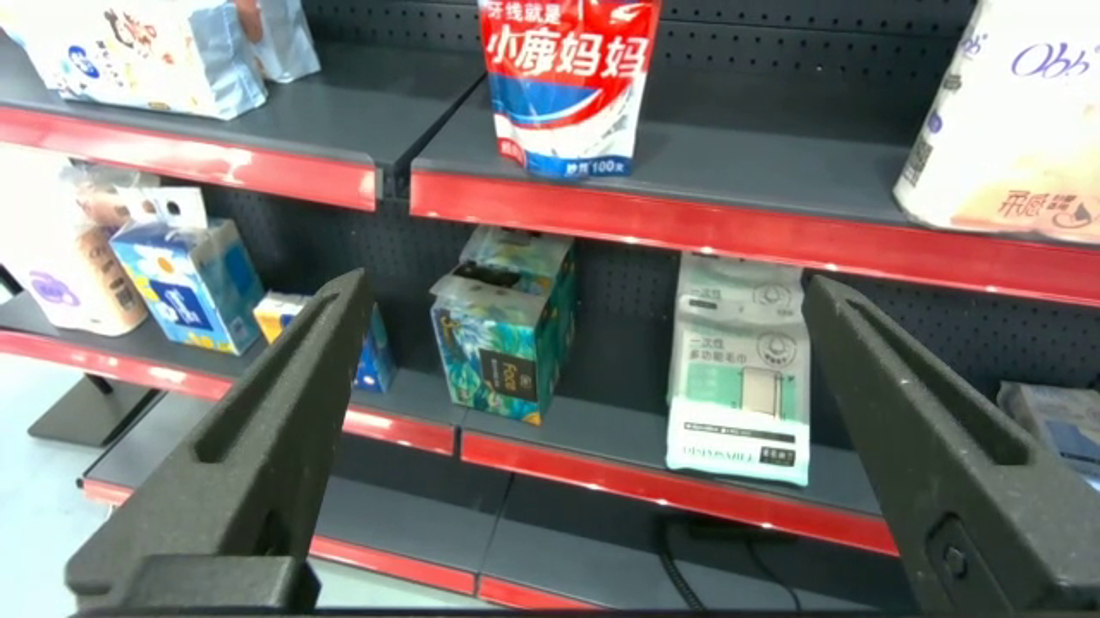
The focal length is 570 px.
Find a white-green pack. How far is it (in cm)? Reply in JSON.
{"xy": [739, 375], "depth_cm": 69.9}
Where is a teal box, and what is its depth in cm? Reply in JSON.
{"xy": [184, 263], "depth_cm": 69.8}
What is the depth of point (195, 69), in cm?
50.5
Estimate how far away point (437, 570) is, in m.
0.909
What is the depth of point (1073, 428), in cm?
70.6
